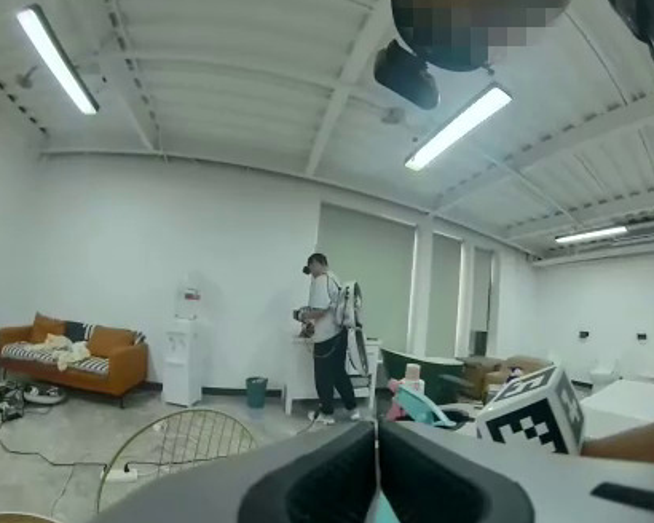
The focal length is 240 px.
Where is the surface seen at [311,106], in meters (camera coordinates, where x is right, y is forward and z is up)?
(-0.169, 2.031, 1.393)

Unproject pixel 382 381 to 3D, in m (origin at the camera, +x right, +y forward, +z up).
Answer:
(0.662, 2.707, -1.509)

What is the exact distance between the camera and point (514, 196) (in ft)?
8.57

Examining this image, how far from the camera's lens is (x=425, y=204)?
10.564 feet

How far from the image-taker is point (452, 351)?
3.30m

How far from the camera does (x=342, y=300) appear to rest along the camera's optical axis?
2069 mm

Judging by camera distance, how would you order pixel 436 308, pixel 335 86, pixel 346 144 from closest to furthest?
pixel 335 86, pixel 346 144, pixel 436 308

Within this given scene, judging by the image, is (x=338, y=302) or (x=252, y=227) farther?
(x=252, y=227)

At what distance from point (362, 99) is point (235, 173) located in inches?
67.27

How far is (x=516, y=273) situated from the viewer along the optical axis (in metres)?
3.75

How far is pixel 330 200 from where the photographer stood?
10.196 ft

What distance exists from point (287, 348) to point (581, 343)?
4950mm

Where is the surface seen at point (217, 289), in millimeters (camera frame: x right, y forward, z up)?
(-1204, 2584, -283)

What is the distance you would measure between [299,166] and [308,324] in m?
1.86

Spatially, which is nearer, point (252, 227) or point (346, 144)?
point (346, 144)

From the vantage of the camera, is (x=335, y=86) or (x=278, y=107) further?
(x=278, y=107)

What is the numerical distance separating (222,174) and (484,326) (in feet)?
15.17

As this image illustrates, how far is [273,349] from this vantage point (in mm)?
2619

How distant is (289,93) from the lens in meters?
1.92

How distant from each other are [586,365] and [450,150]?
436.4 centimetres

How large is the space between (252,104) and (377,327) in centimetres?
289.9

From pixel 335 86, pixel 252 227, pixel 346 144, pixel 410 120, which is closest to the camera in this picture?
pixel 335 86

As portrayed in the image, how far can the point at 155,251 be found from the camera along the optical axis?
247.6cm
